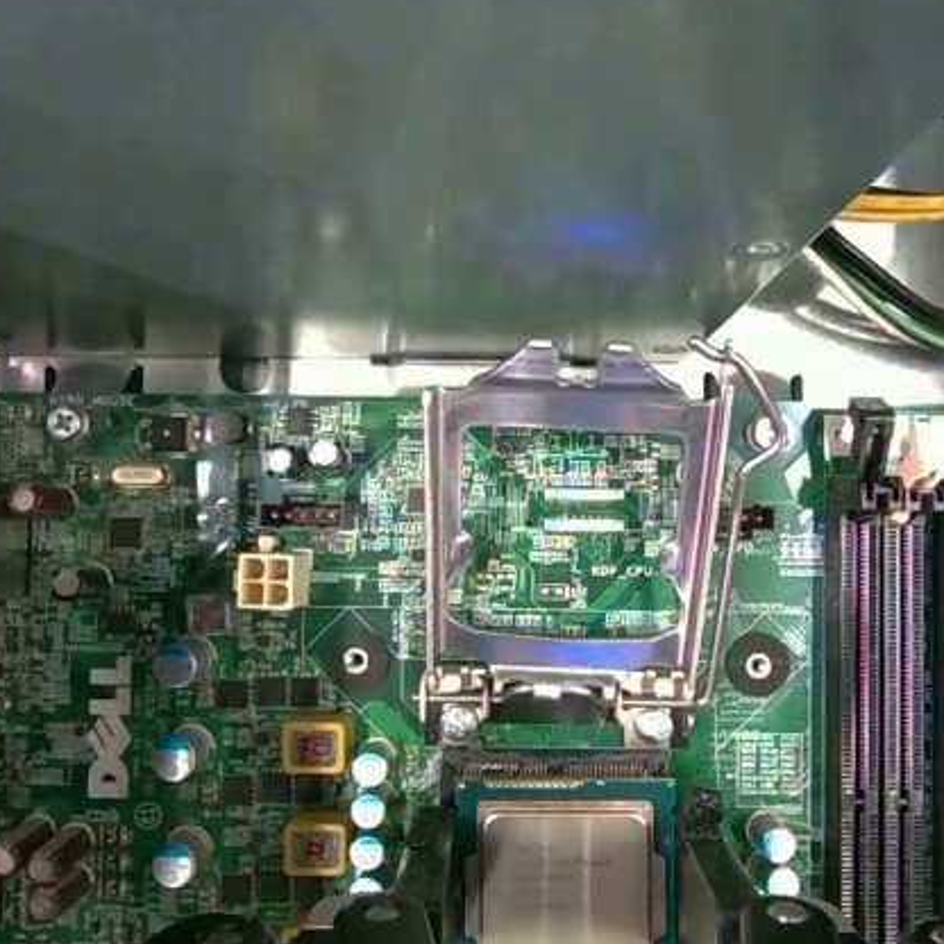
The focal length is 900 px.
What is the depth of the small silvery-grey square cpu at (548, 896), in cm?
14.9
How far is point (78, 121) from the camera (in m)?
0.072
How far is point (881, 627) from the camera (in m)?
0.165
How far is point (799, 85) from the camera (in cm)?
6.4
